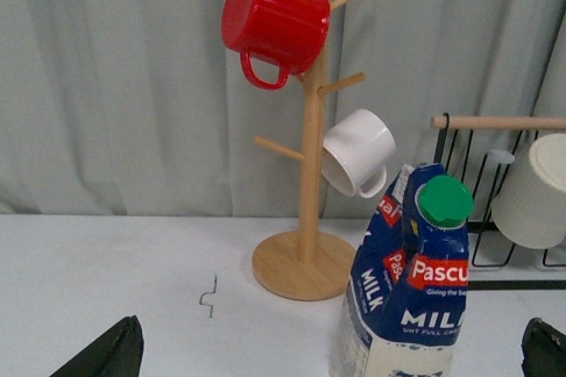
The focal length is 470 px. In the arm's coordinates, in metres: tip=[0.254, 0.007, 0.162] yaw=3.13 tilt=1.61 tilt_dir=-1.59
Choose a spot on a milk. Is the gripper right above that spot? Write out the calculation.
Milk: at (404, 310)
Going straight down, the gripper lands: below the picture
Error right in the picture ≈ 0.072 m
Error up in the picture ≈ 0.149 m
Picture right, in the arm's axes = (cos(yaw), sin(yaw)) = (cos(3.13), sin(3.13)) = (-1.000, 0.012)
Picture up, in the arm's axes = (-sin(yaw), cos(yaw)) = (-0.012, -1.000)
Move = error right × picture right + error up × picture up = 0.072 × (-1.000, 0.012) + 0.149 × (-0.012, -1.000) = (-0.074, -0.148) m
Target = tip + move = (0.254, 0.007) + (-0.074, -0.148) = (0.180, -0.141) m
Distance to move = √((-0.074)² + (-0.148)²) = 0.165 m
Lined up (within 0.02 m)? 0.165 ≥ 0.02, so no
